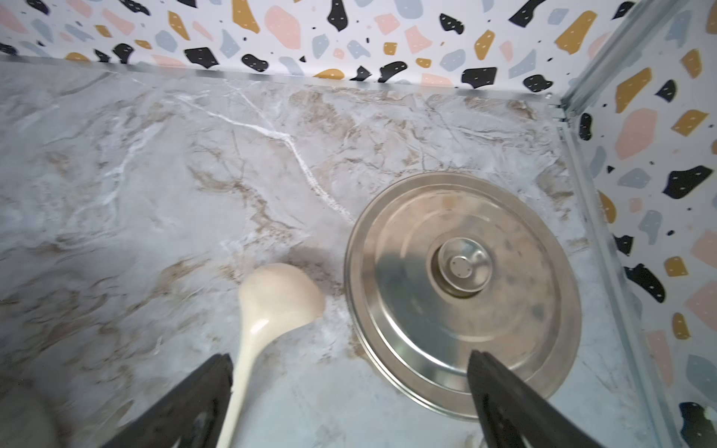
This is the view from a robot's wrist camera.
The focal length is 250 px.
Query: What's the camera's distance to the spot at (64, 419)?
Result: About 24.1 cm.
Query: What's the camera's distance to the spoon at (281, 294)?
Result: About 21.7 cm.
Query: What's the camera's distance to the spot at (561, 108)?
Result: About 41.0 cm.
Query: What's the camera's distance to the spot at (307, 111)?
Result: About 40.4 cm.
